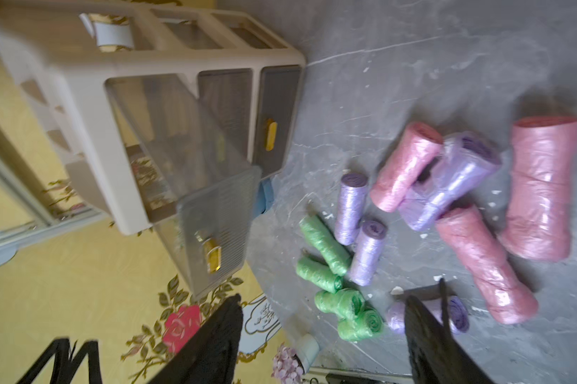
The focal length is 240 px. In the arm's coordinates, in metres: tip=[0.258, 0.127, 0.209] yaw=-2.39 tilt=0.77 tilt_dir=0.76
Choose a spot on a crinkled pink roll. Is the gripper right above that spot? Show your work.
Crinkled pink roll: at (546, 139)
Where the gripper would land: (459, 166)
Error right in the image: about 0.046 m
Error up in the image: about 0.034 m
Image right, in the arm's axes = (cos(yaw), sin(yaw)) = (cos(-2.39), sin(-2.39)) = (-0.731, -0.683)
Image up, in the arm's axes = (-sin(yaw), cos(yaw)) = (0.683, -0.731)
Move = error right * image right + error up * image up = 0.046 * (-0.731, -0.683) + 0.034 * (0.683, -0.731) = (-0.010, -0.056) m
Target = tip + move = (0.258, 0.127) + (-0.010, -0.056) = (0.248, 0.071) m
Length of the move = sqrt((-0.010)^2 + (-0.056)^2) = 0.057 m
Lined up (within 0.02 m)? 0.057 >= 0.02, so no
